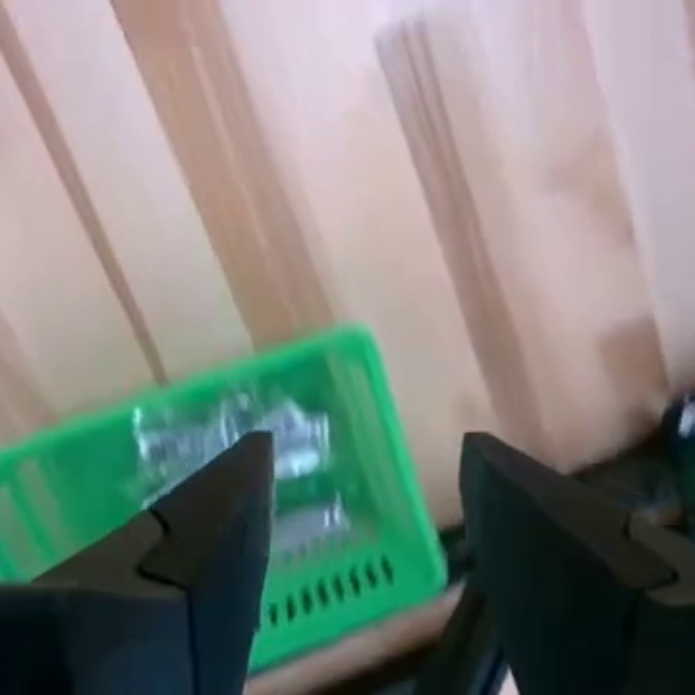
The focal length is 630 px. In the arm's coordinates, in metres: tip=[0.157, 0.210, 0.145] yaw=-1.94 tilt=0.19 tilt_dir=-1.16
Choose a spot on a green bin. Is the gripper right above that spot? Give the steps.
Green bin: at (93, 500)
Going straight down, the gripper lands at: (283, 306)
Error right in the picture ≈ -0.083 m
Error up in the picture ≈ -0.082 m
Picture right, in the arm's axes = (cos(yaw), sin(yaw)) = (cos(-1.94), sin(-1.94)) = (-0.361, -0.933)
Picture up, in the arm's axes = (-sin(yaw), cos(yaw)) = (0.933, -0.361)
Move = error right · picture right + error up · picture up = -0.083 · (-0.361, -0.933) + (-0.082) · (0.933, -0.361) = (-0.047, 0.107) m
Goal = tip + move = (0.157, 0.210) + (-0.047, 0.107) = (0.110, 0.317) m
Distance to move = √((-0.047)² + 0.107²) = 0.117 m
Lined up (within 0.02 m)? 0.117 ≥ 0.02, so no
